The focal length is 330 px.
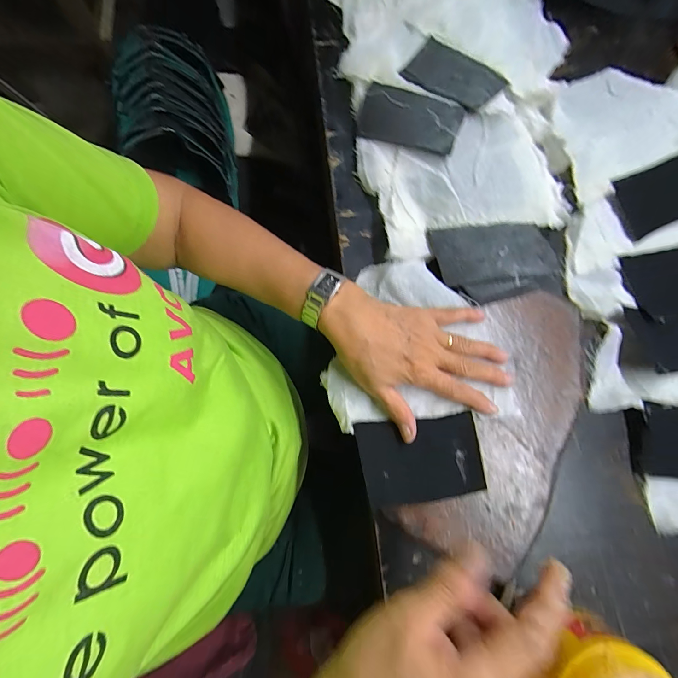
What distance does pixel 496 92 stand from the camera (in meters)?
0.352

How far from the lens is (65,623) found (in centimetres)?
14.5

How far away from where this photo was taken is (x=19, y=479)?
149 mm

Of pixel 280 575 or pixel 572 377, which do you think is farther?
pixel 280 575

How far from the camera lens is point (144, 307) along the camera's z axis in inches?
8.44

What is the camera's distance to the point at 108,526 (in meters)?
0.164

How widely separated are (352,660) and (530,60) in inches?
22.97

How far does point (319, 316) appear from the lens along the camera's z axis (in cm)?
29.0

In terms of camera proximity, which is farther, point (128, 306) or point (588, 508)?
point (588, 508)

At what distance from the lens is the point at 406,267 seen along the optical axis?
333mm

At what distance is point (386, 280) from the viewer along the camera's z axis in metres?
0.332

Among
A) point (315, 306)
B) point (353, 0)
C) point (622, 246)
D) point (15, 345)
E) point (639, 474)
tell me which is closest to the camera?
point (15, 345)

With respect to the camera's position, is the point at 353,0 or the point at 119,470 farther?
the point at 353,0

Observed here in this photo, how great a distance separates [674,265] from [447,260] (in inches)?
9.76

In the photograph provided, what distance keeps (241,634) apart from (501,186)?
0.655 m

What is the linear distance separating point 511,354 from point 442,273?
0.350ft

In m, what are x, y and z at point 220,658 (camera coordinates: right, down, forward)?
(-0.156, 0.422, 0.433)

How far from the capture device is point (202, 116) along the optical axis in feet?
1.732

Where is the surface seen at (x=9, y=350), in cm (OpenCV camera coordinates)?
(-14.9, 0.5, 14.9)

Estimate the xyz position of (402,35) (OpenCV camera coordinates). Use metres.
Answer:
(0.077, -0.366, 0.395)

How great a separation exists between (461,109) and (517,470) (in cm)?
37.3

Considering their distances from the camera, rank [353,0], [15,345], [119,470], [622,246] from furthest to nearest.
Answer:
[353,0] → [622,246] → [119,470] → [15,345]

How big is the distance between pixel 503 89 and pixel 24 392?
1.588 feet
